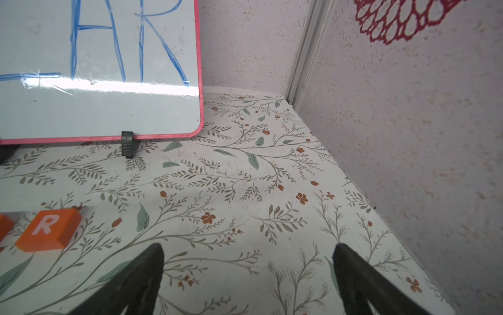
- Do you need to move left to be aligned with the block at (48, 234)?
(A) Yes
(B) No
- (A)
- How close are the fingertips to the pink-framed whiteboard at (124, 82), distance-wise?
(A) 0.264 meters
(B) 0.121 meters
- (A)
- How far does the arm still need to advance before the fingertips are even with the block at (48, 234)?
(A) 0.044 meters
(B) 0.075 meters
(C) 0.130 meters
- (A)
